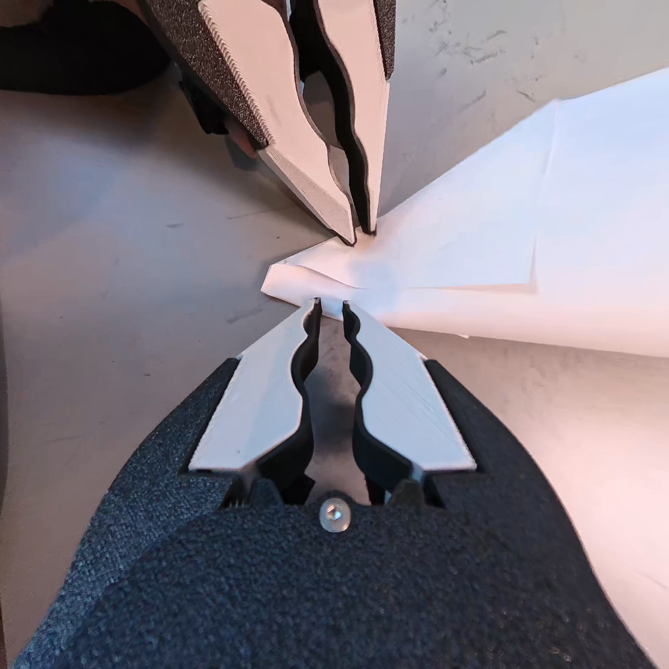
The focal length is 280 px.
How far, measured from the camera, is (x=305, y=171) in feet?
0.40

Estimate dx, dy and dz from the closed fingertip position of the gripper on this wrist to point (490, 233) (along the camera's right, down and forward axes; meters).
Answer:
(0.080, -0.037, -0.009)

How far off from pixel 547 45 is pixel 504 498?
294 millimetres

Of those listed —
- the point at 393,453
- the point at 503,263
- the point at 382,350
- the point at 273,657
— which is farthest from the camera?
the point at 503,263

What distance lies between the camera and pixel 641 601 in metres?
0.14

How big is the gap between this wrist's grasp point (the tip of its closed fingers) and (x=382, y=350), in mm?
58

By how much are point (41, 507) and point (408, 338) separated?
0.646 feet

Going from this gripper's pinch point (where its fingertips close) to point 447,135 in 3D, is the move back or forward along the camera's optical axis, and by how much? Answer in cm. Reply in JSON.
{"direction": "forward", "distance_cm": 2.6}

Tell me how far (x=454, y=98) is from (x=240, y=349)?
21.0 centimetres

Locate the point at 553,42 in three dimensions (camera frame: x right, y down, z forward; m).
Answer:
(0.153, -0.204, 0.196)

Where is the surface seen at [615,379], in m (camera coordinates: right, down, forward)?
(0.157, 0.025, 0.156)

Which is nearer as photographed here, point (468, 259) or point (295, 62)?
point (295, 62)

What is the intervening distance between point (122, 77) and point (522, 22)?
26.9cm

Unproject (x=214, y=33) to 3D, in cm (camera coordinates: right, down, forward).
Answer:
(-3.9, -9.7, 9.1)

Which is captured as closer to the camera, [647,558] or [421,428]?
[421,428]

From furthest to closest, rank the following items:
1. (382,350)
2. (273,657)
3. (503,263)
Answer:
(503,263) → (382,350) → (273,657)

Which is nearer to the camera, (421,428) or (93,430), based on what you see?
(421,428)

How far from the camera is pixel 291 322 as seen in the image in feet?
0.38

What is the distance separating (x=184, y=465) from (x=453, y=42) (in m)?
0.29

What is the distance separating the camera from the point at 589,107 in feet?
0.49

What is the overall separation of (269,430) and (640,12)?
0.38 metres

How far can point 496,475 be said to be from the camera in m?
0.06

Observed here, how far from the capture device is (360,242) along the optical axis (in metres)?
0.16

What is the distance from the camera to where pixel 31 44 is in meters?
0.15

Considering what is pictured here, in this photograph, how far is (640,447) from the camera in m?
0.15

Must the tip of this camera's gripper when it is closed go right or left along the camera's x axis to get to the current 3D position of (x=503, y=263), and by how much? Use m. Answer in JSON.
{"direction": "right", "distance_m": 0.080}

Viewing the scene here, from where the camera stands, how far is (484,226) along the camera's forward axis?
0.482 ft
